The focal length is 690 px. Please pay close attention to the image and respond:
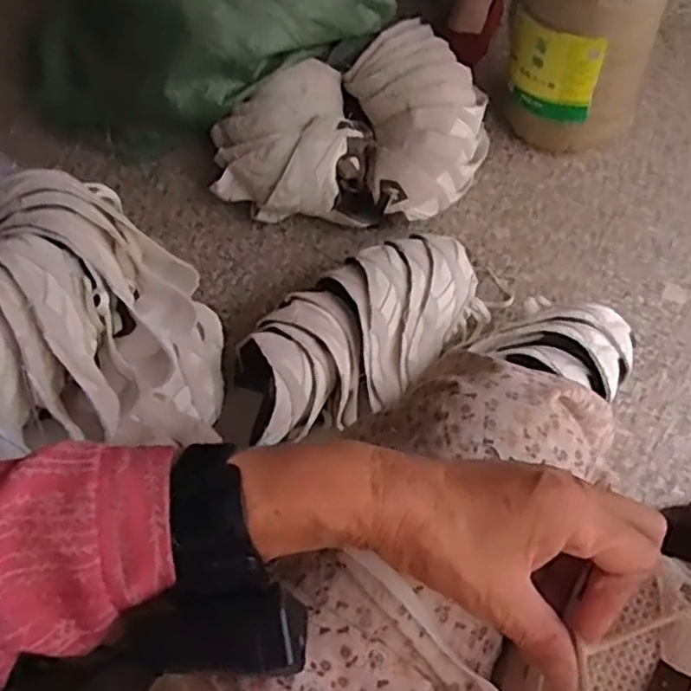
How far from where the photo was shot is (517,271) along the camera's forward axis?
38.82 inches

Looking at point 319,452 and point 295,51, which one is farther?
point 295,51

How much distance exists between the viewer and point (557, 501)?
0.912ft

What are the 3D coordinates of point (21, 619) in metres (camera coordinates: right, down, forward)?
(-0.129, 0.109, 0.272)

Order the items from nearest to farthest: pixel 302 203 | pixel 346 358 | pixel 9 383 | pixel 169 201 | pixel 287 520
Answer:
pixel 287 520 → pixel 9 383 → pixel 346 358 → pixel 302 203 → pixel 169 201

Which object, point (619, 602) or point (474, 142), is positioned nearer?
point (619, 602)

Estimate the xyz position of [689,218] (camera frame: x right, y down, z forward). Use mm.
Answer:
(510, -188, 1016)

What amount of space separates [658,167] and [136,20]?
2.847 feet

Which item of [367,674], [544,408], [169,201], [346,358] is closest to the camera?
[367,674]

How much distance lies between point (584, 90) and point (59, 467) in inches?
37.59

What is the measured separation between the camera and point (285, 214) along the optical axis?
3.323ft

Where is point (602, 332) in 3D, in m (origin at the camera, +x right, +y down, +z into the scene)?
(0.295, -0.015, 0.788)

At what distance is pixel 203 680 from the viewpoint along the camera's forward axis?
340 millimetres

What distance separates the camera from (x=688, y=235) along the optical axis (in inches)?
39.34

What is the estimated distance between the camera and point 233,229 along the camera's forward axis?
1041mm

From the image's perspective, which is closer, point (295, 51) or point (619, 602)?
point (619, 602)

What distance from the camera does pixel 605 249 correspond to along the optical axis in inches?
39.14

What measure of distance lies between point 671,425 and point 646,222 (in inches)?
13.04

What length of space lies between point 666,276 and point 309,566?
0.80 meters

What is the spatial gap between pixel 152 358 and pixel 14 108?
808 millimetres

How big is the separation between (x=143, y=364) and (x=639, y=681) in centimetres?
52.3

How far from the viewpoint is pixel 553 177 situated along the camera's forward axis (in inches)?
42.48

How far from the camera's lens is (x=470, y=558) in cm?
27.7
